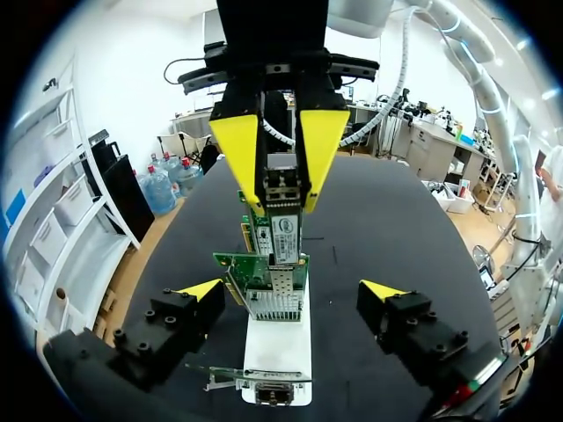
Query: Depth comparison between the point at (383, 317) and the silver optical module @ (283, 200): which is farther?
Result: The silver optical module @ (283, 200).
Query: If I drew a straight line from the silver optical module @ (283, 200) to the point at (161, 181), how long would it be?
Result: Roughly 1783 millimetres.
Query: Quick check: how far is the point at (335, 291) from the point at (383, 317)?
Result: Roughly 192 millimetres.
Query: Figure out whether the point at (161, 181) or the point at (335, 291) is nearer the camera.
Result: The point at (335, 291).
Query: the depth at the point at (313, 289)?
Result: Roughly 250 millimetres.
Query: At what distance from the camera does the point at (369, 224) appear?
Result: Roughly 349 millimetres.
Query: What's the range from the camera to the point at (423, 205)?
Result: Roughly 399 millimetres.
